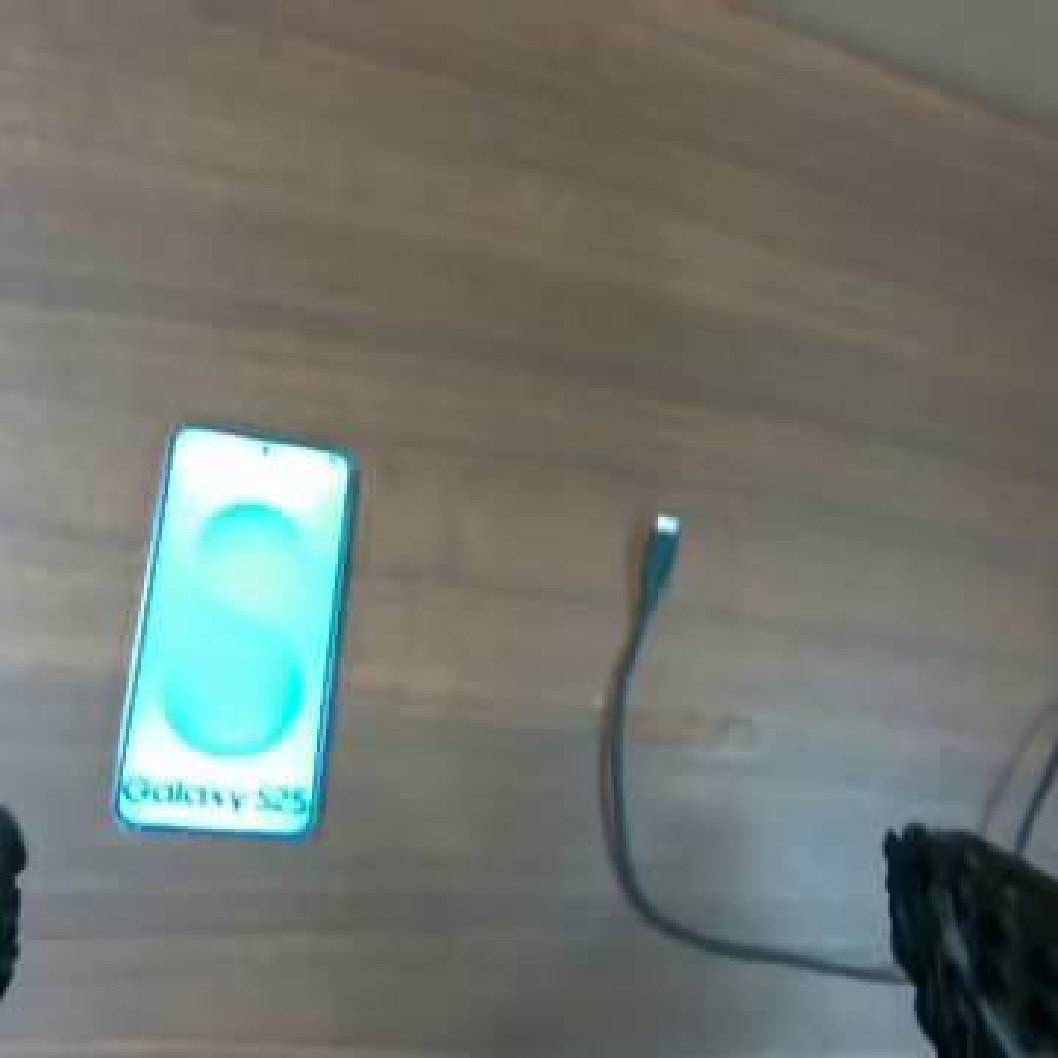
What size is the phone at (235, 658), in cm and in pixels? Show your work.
True span ≈ 14.4 cm
Edge pixels: (211, 830), (266, 440)
Span in pixels = sqrt((266 - 211)^2 + (830 - 440)^2) = 394 px
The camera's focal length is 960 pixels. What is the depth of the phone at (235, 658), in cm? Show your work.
Distance = focal length * true span / span in pixels = 960 * 14.4 / 394 = 35.1 cm
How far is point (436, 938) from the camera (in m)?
0.358
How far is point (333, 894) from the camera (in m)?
0.350
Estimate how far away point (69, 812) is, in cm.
32.6
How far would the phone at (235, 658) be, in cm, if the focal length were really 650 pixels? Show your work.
Distance = focal length * true span / span in pixels = 650 * 14.4 / 394 = 23.8 cm
